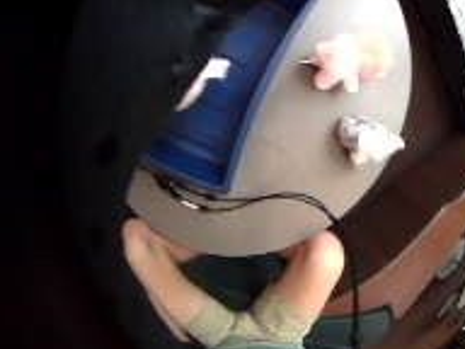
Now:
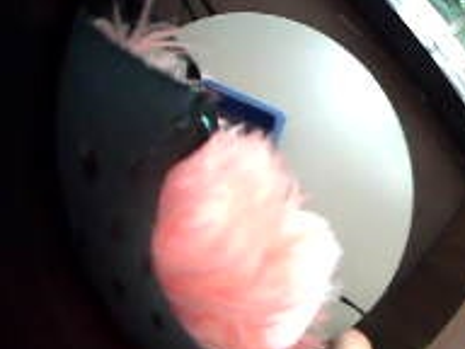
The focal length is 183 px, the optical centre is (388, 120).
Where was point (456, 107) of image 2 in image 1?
[455, 51]
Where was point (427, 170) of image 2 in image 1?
[413, 104]
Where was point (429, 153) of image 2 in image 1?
[418, 89]
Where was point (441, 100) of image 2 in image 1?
[442, 43]
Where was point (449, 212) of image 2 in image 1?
[423, 147]
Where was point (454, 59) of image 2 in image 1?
out of view
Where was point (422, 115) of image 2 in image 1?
[420, 52]
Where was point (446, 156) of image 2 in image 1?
[433, 96]
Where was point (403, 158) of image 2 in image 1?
[406, 72]
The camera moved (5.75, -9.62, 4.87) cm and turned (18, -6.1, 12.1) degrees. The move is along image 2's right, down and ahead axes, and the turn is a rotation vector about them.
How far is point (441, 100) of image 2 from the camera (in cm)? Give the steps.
Same point in image 1: (442, 43)
Lens distortion: too large to triangulate
Depth by eye ≈ 121.5 cm
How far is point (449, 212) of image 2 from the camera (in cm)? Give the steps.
Same point in image 1: (423, 147)
Lens distortion: too large to triangulate
Depth by eye ≈ 107.4 cm
